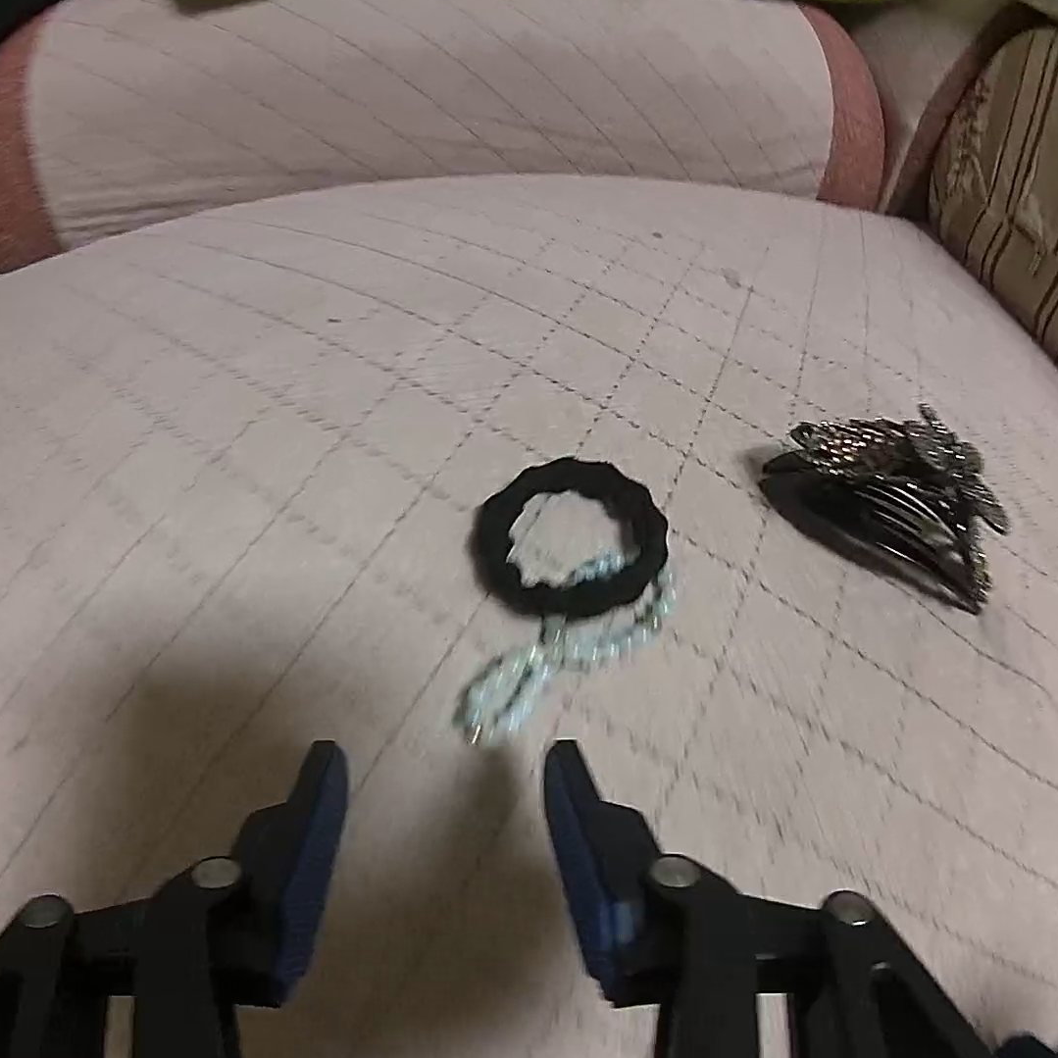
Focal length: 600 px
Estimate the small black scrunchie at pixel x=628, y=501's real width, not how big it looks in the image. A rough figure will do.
I'd say 6 centimetres.
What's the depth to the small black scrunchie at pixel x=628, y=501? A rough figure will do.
It's 18 centimetres away.
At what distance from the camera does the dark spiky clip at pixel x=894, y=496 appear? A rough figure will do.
Depth: 15 centimetres.
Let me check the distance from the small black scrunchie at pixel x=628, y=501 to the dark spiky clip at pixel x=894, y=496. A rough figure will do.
Straight line: 9 centimetres.
